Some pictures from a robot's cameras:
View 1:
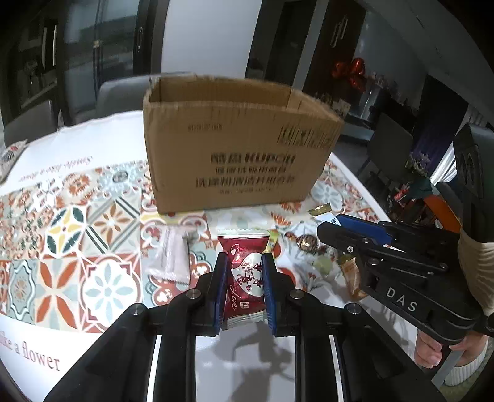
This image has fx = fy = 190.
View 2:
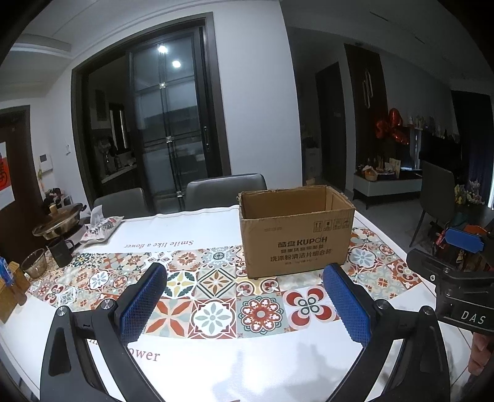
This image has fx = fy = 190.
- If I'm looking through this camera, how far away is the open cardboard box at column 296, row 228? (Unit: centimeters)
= 34.1
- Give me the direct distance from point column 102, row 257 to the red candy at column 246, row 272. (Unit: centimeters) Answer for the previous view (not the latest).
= 18.8
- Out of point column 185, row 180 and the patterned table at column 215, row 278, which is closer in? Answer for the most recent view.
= patterned table at column 215, row 278
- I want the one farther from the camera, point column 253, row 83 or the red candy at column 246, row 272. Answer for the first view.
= point column 253, row 83
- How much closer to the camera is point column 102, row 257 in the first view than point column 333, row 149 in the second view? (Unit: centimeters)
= 273.1
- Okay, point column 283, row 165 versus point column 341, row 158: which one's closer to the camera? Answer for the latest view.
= point column 283, row 165
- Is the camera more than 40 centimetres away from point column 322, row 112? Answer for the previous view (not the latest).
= No.
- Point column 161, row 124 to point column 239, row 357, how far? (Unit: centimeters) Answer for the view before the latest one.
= 22.8
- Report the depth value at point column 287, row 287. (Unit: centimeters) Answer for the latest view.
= 36.4
